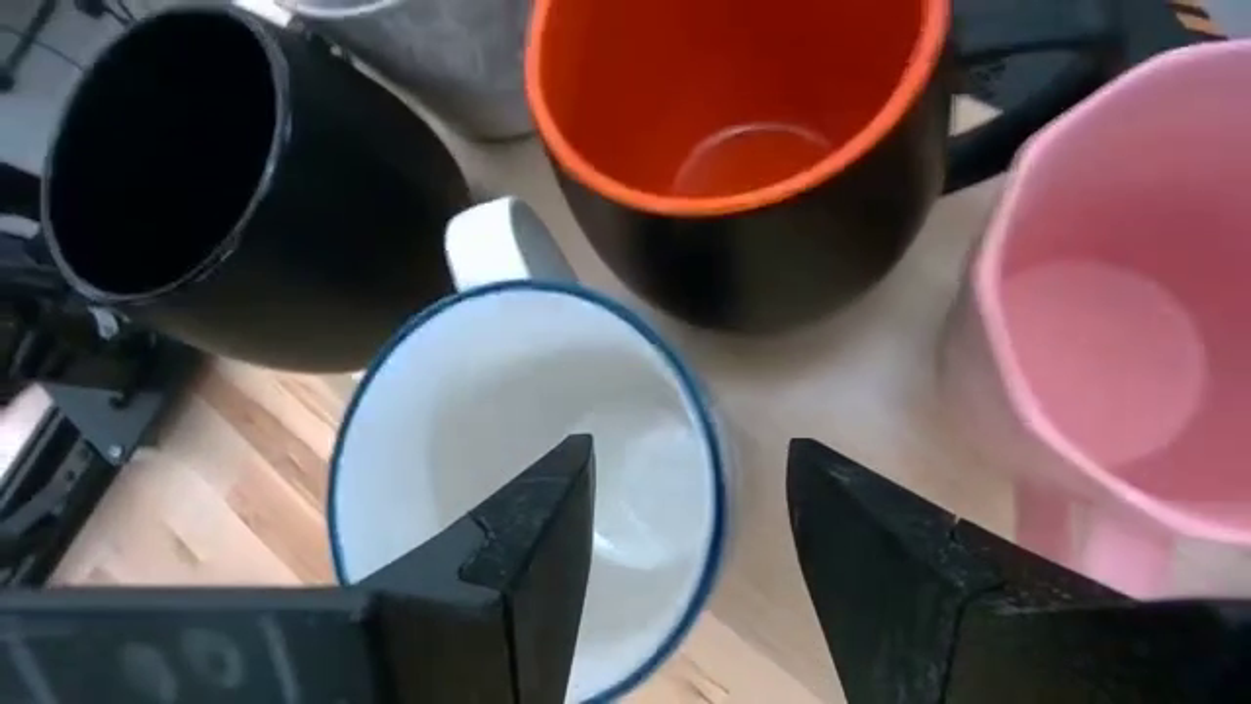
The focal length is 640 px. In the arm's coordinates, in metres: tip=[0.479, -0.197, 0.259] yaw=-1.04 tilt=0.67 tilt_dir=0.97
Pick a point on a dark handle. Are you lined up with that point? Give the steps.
Dark handle: at (1031, 32)
Where the gripper would land if lowered straight down: (804, 495)
Error right in the picture ≈ 0.069 m
Error up in the picture ≈ 0.087 m
Picture right, in the arm's axes = (cos(yaw), sin(yaw)) = (cos(-1.04), sin(-1.04)) = (0.506, -0.862)
Picture up, in the arm's axes = (-sin(yaw), cos(yaw)) = (0.862, 0.506)
Move = error right · picture right + error up · picture up = 0.069 · (0.506, -0.862) + 0.087 · (0.862, 0.506) = (0.110, -0.015) m
New position = tip + move = (0.479, -0.197) + (0.110, -0.015) = (0.589, -0.212) m
Length of the move = √(0.110² + (-0.015)²) = 0.111 m
Lined up (within 0.02 m)? 0.111 ≥ 0.02, so no
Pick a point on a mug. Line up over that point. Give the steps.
Mug: at (323, 202)
Where the gripper would land if lowered straight down: (804, 495)
Error right in the picture ≈ -0.095 m
Error up in the picture ≈ 0.067 m
Picture right, in the arm's axes = (cos(yaw), sin(yaw)) = (cos(-1.04), sin(-1.04)) = (0.506, -0.862)
Picture up, in the arm's axes = (-sin(yaw), cos(yaw)) = (0.862, 0.506)
Move = error right · picture right + error up · picture up = -0.095 · (0.506, -0.862) + 0.067 · (0.862, 0.506) = (0.010, 0.116) m
New position = tip + move = (0.479, -0.197) + (0.010, 0.116) = (0.489, -0.081) m
Length of the move = √(0.010² + 0.116²) = 0.116 m
Lined up already (within 0.02 m)? 0.116 ≥ 0.02, so no
